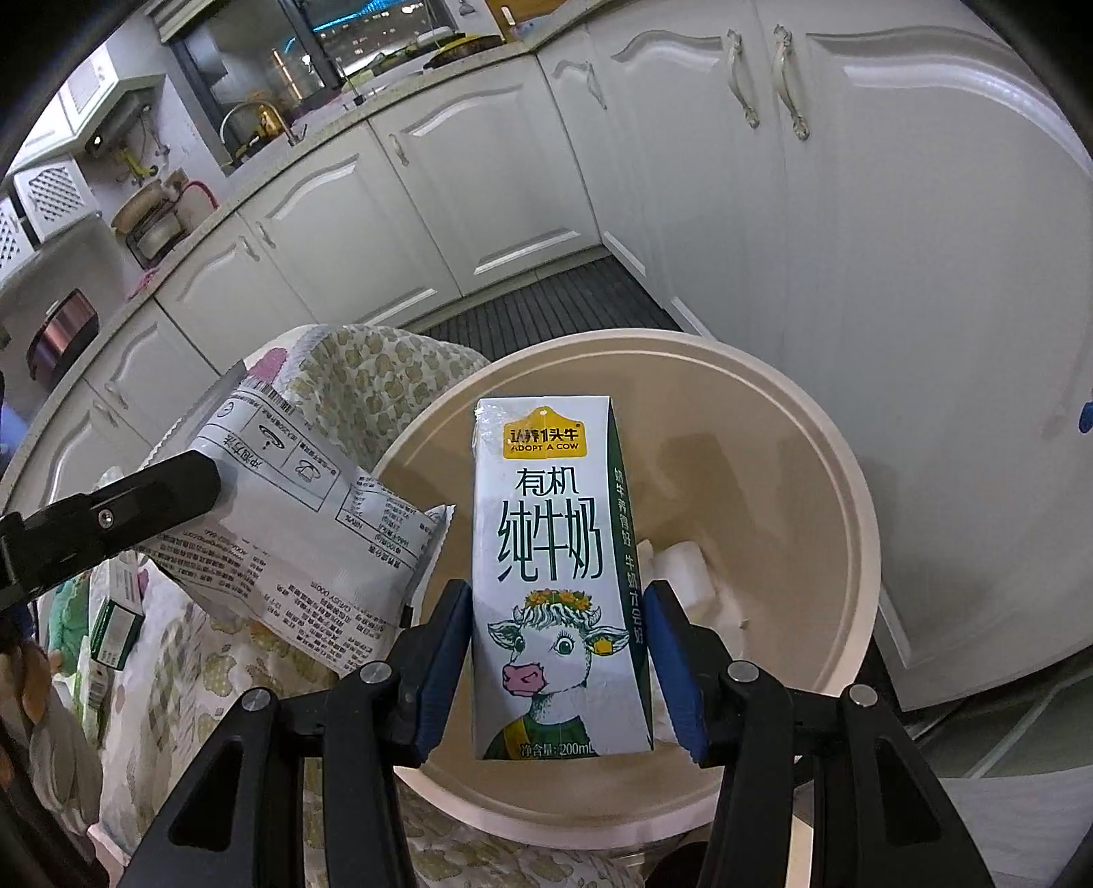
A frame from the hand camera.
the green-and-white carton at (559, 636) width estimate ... 0.05 m
